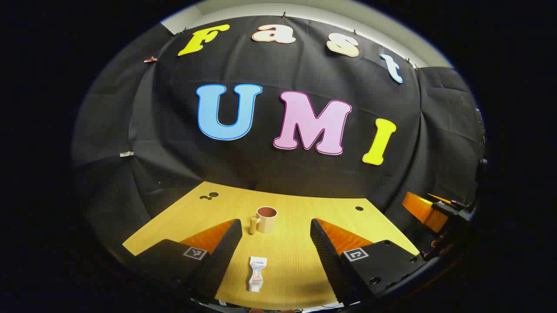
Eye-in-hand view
1. The wooden tabletop at column 300, row 261: more than 100 mm from the lens or not? Answer yes or no.
yes
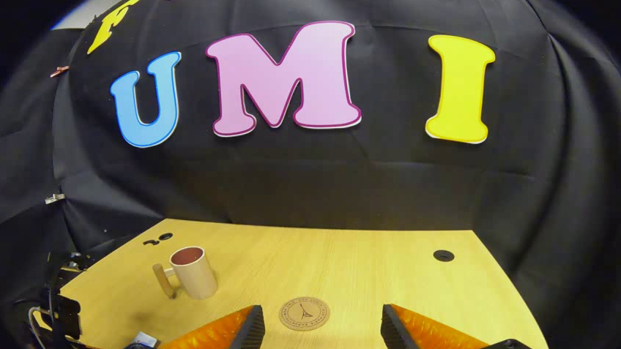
2. Point column 380, row 109: more than 800 mm from the lens or not? Answer yes or no.
no
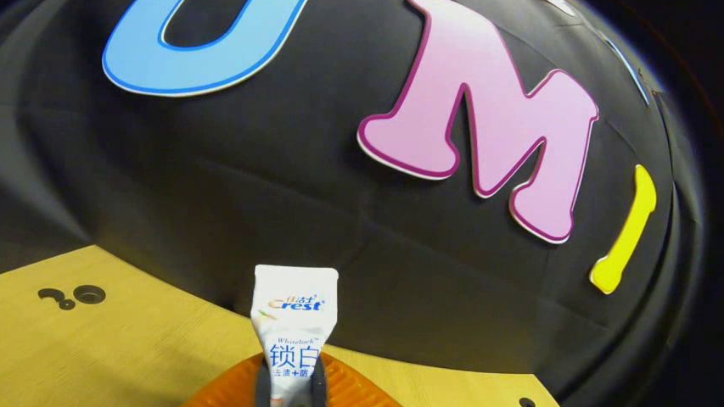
3. The white toothpaste tube at column 294, row 316: more than 61 mm from the lens or not? Answer yes or no.
yes
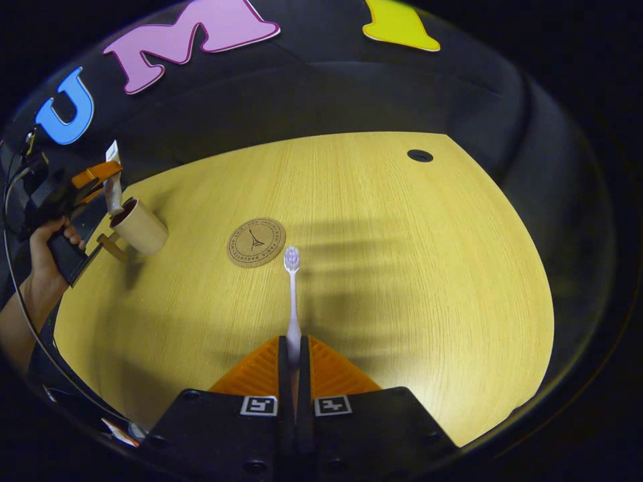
4. Point column 196, row 189: more than 200 mm from the lens or not? Answer yes or no.
yes
